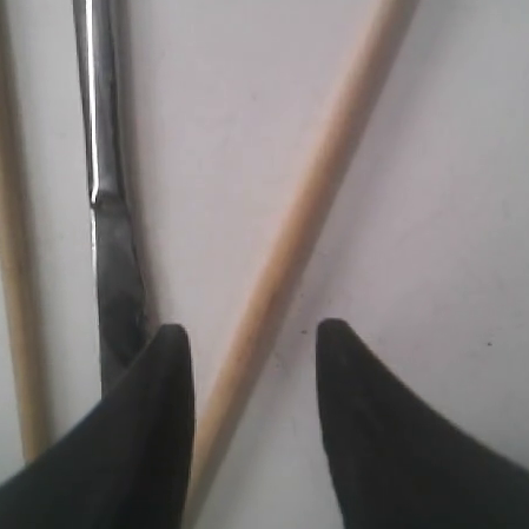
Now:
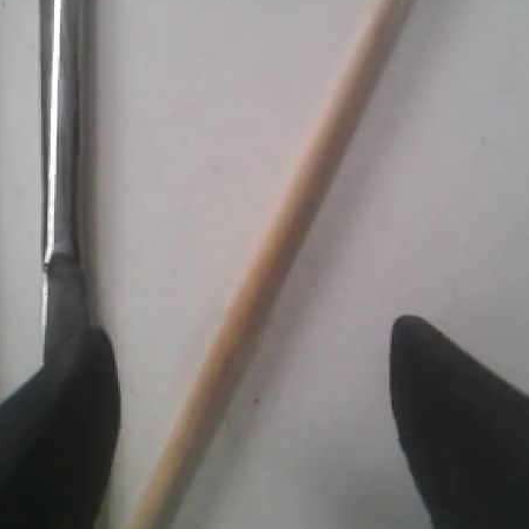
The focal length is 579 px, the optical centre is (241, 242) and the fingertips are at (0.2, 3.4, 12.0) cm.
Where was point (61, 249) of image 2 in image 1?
[107, 187]
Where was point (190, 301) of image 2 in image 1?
[235, 236]
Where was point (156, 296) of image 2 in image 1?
[201, 233]
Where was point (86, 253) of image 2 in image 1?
[130, 189]
